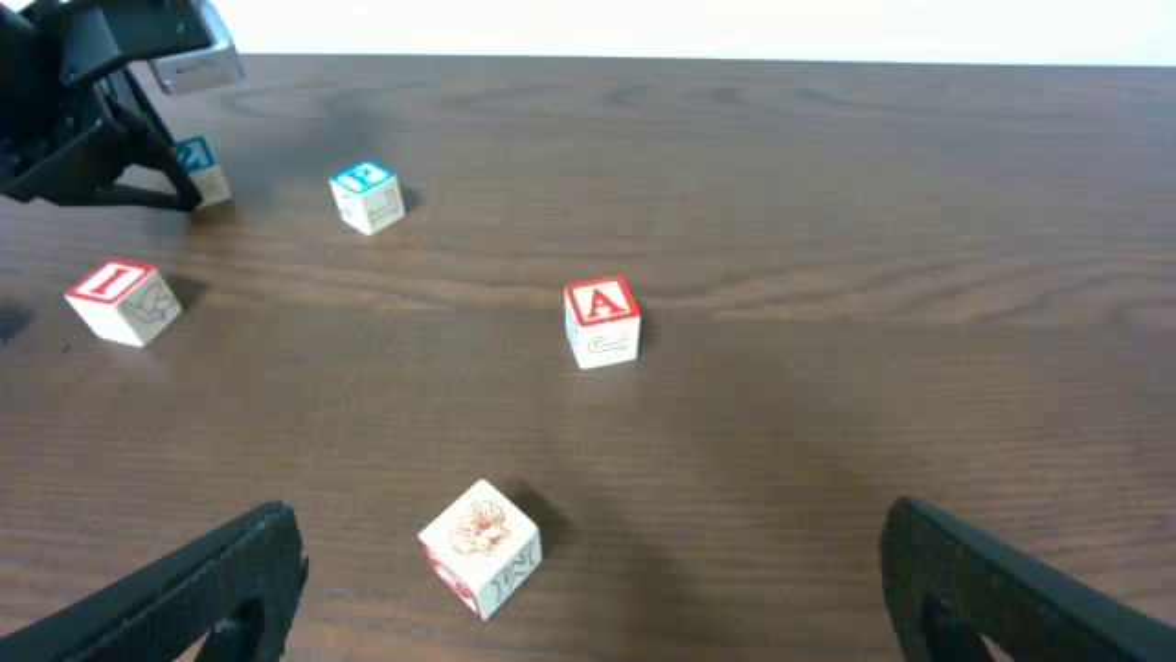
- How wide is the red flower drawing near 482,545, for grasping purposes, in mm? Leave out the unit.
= 19
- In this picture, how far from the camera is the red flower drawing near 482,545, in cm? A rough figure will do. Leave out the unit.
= 20
